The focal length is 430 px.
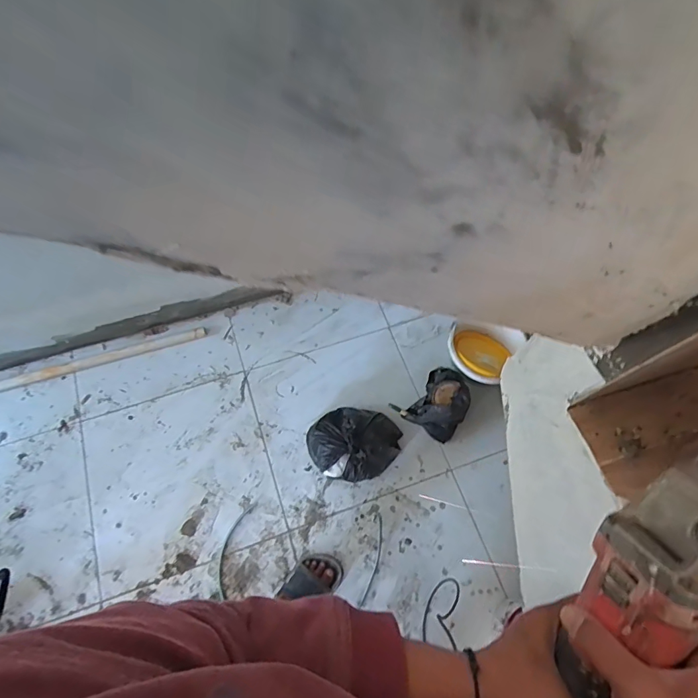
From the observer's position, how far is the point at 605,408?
0.48 meters

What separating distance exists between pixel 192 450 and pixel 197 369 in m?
0.26

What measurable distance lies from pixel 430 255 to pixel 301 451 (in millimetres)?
1214

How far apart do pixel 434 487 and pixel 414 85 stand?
1.29 meters

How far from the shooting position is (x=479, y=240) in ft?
0.45

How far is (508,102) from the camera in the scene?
3.54 inches

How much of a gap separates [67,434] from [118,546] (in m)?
0.37

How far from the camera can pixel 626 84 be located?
95 millimetres

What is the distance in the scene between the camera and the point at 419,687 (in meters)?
0.31

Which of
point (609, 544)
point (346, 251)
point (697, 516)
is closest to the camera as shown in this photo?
point (346, 251)

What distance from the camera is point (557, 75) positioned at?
0.09 metres

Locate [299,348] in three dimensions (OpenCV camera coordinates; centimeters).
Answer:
(-16.3, -0.3, 143.0)

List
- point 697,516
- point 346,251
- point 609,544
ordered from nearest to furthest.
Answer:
point 346,251
point 697,516
point 609,544

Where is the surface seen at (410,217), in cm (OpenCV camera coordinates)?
(1.6, -3.5, 11.5)

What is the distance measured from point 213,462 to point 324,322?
566 millimetres

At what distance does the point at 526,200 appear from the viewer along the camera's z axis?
0.13 metres

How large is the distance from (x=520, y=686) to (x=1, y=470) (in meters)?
1.47

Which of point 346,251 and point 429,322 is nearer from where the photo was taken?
point 346,251

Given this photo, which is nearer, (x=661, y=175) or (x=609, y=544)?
(x=661, y=175)

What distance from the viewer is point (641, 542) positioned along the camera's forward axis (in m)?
0.26

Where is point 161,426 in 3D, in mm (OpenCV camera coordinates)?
(-562, 232, 1298)

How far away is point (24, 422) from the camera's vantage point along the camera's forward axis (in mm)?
1270
